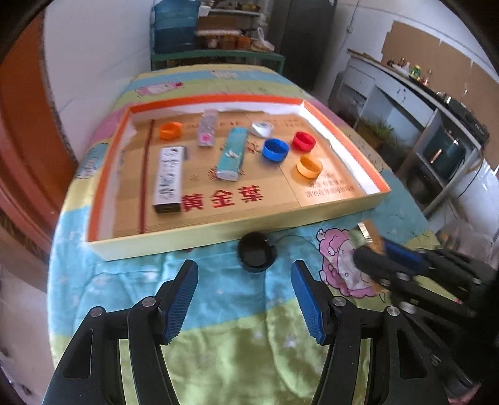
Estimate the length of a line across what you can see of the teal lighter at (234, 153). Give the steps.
Actual size: about 2.3 cm
Endpoints: (222, 150), (243, 156)
Size in the image = sqrt((243 - 222)^2 + (156 - 150)^2) = 22 px
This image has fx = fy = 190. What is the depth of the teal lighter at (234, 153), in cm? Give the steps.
Distance from the camera = focal length * actual size / size in the image = 190 * 2.3 / 22 = 19.9 cm
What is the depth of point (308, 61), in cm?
166.0
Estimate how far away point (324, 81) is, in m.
1.84
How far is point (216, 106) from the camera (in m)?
0.27
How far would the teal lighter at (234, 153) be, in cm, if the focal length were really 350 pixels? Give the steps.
Distance from the camera = focal length * actual size / size in the image = 350 * 2.3 / 22 = 36.6 cm
